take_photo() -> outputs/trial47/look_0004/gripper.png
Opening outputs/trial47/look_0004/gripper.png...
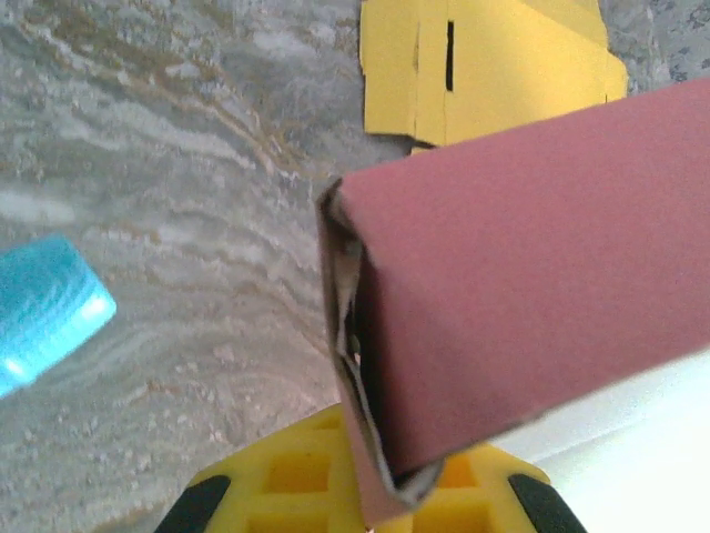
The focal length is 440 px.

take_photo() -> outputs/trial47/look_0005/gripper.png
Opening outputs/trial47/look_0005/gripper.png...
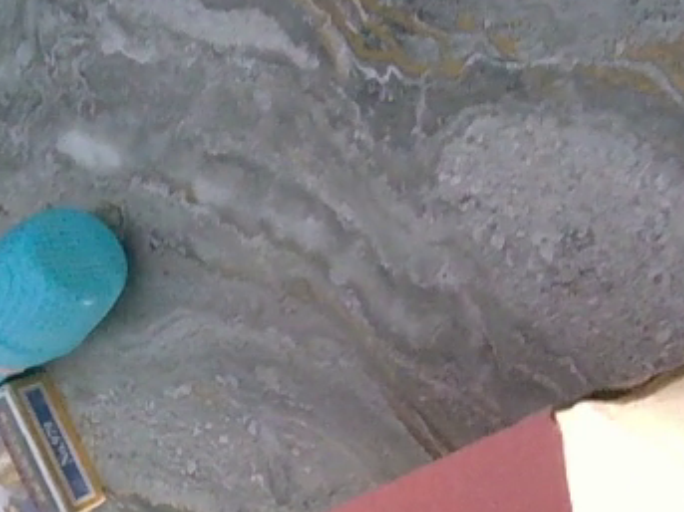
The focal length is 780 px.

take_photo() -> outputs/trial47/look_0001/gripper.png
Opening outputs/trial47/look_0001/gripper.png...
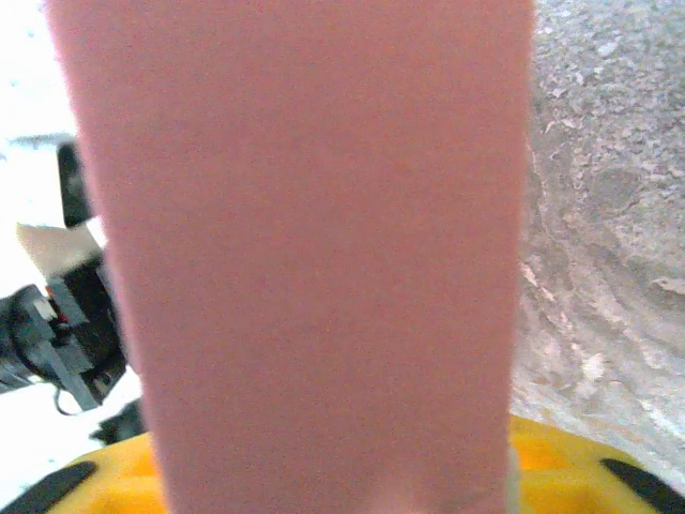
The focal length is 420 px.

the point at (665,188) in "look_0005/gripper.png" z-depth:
175 mm
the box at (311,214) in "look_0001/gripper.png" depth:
47 mm
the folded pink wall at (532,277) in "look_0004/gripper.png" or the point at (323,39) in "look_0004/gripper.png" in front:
the folded pink wall at (532,277) in "look_0004/gripper.png"
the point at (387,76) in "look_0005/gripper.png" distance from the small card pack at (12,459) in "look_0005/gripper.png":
222 mm
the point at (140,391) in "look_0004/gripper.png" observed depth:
193 mm
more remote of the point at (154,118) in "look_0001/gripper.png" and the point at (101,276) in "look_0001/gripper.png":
the point at (101,276) in "look_0001/gripper.png"
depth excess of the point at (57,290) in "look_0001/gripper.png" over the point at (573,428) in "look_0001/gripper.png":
74 mm
